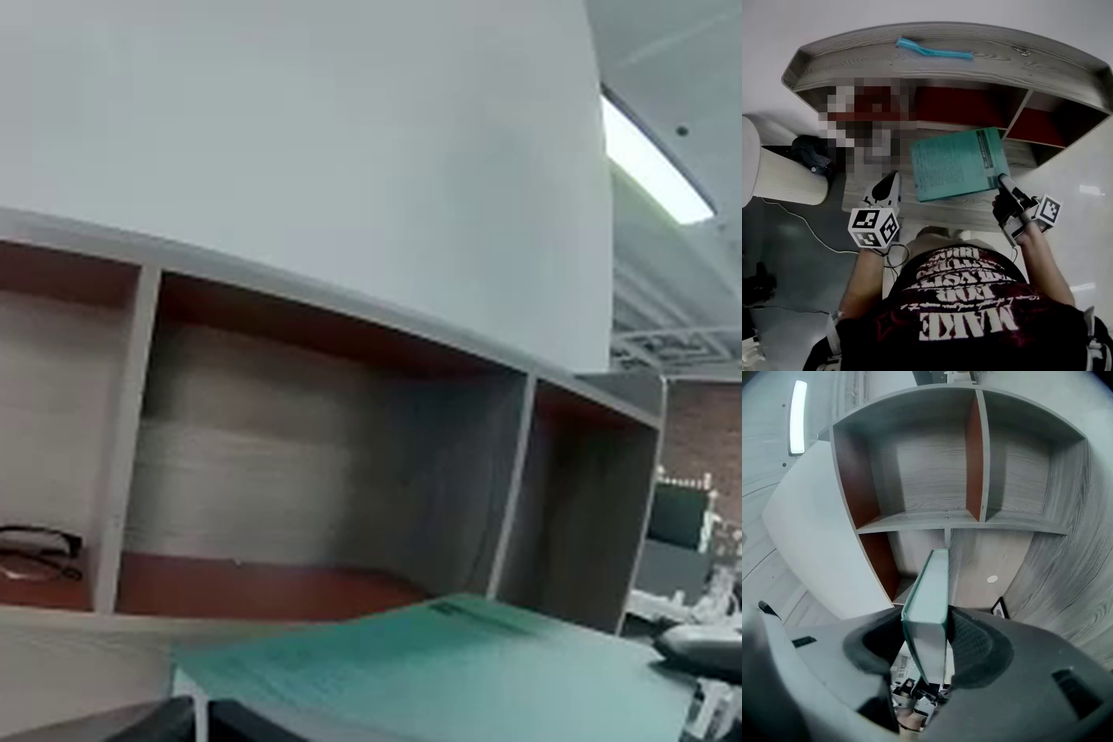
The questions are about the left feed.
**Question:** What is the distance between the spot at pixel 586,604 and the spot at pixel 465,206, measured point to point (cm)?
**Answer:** About 47.5 centimeters

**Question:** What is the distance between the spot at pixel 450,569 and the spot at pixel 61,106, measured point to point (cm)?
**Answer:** About 52.1 centimeters

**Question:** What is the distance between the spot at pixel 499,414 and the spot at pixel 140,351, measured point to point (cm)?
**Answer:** About 29.9 centimeters

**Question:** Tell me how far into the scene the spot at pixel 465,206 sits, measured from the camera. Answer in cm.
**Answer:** About 56.7 centimeters

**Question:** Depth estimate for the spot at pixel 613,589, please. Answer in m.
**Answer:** About 0.530 meters

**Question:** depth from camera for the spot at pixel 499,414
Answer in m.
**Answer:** About 0.422 meters

